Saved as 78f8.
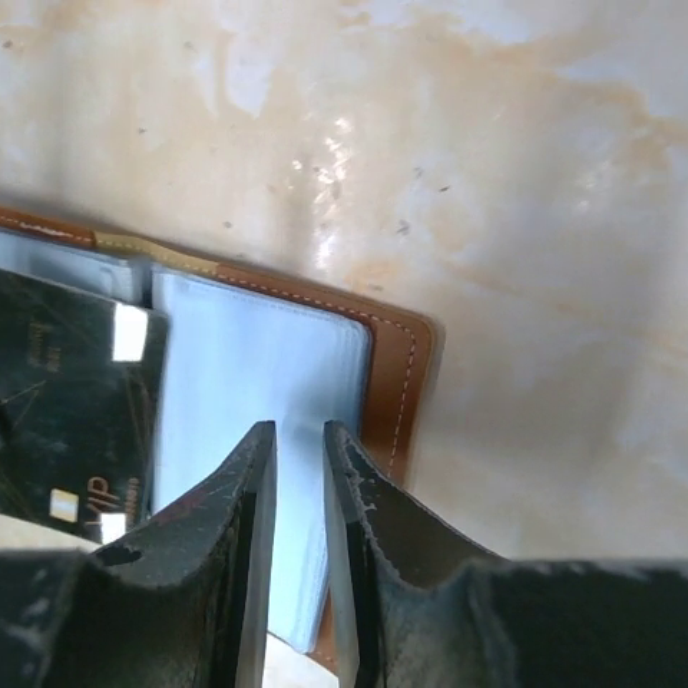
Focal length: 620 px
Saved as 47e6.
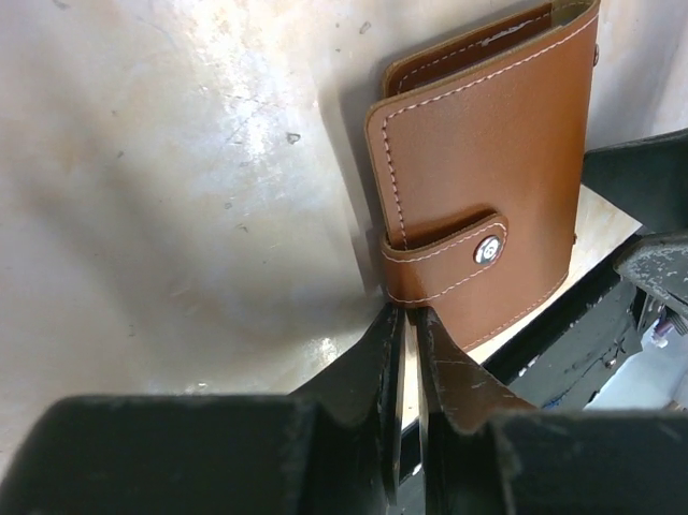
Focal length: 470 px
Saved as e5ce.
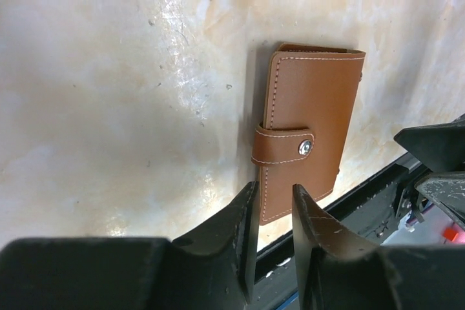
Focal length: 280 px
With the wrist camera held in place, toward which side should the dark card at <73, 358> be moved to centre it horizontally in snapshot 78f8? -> right
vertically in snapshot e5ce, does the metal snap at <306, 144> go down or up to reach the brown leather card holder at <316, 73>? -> up
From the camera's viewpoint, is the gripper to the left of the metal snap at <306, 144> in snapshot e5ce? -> yes
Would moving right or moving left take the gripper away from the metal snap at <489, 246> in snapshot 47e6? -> left
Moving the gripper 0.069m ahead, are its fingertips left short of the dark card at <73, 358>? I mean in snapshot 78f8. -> no
